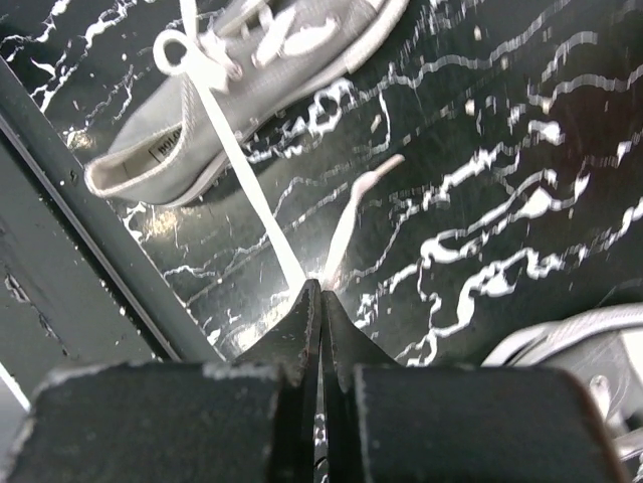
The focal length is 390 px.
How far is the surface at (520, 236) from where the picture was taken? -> 27 cm
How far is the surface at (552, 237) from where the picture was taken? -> 27 cm
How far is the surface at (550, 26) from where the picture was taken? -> 26 cm
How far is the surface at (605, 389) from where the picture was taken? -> 22 cm
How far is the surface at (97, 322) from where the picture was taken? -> 32 cm
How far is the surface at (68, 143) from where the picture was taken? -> 31 cm
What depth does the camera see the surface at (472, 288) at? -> 28 cm
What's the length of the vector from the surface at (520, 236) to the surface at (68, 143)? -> 35 cm
